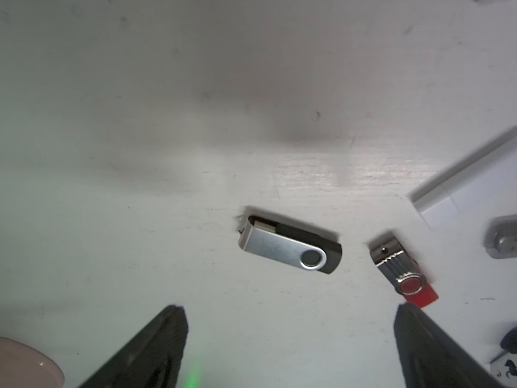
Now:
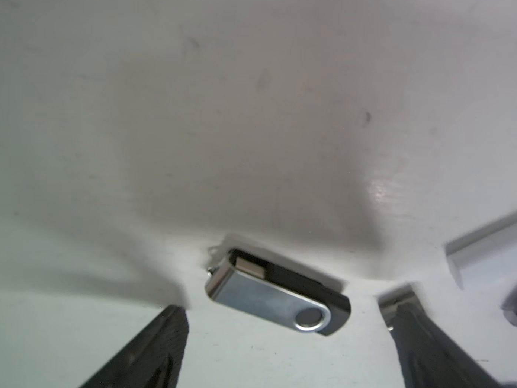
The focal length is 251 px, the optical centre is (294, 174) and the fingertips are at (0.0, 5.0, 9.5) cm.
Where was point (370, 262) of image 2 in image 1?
[352, 216]
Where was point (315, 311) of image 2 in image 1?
[314, 253]
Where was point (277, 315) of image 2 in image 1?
[288, 258]
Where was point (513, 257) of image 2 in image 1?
[462, 197]
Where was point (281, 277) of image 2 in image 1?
[286, 231]
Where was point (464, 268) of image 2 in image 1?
[423, 211]
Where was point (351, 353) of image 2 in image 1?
[361, 295]
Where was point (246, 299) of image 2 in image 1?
[265, 247]
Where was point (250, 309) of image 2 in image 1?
[268, 254]
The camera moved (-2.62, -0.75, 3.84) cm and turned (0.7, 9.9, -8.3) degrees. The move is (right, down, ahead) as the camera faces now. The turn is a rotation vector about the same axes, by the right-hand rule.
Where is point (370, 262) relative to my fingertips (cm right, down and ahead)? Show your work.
In image 1: (352, 216)
Lens distortion: small
With the camera's turn undone = (352, 216) rotated by (-0.7, -9.9, 8.3) degrees = (301, 223)
Parallax in x = 301 - 370 = -69 px
Pixels from centre = 301 - 294 = 7 px
Depth = (focal length * move right - pixels from centre * move ahead) / parallax = (251 * (-2.62) - 7 * 3.84) / (-69) = (-657.62 - 26.88) / (-69) = -684.5 / (-69) = 9.9 cm
Right of the camera ≈ 3.0 cm
Down from the camera ≈ 3.3 cm
Offset = (right, down, depth) - fingertips = (3.0, 3.3, 9.9) - (0.0, 5.0, 9.5) = (3.0, -1.7, 0.4) cm
Between the fingers? maybe
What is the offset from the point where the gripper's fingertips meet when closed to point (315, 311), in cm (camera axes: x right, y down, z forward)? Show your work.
In image 1: (314, 253)
Lens distortion: small
With the camera's turn undone = (314, 253) rotated by (-0.7, -9.9, 8.3) degrees = (259, 256)
Parallax in x = 259 - 315 = -56 px
Pixels from centre = 259 - 294 = -35 px
Depth = (focal length * move right - pixels from centre * move ahead) / parallax = (251 * (-2.62) - (-35) * 3.84) / (-56) = (-657.62 - (-134.4)) / (-56) = -523.22 / (-56) = 9.3 cm
Right of the camera ≈ 0.8 cm
Down from the camera ≈ 4.8 cm
Offset = (right, down, depth) - fingertips = (0.8, 4.8, 9.3) - (0.0, 5.0, 9.5) = (0.8, -0.2, -0.2) cm
Between the fingers? yes
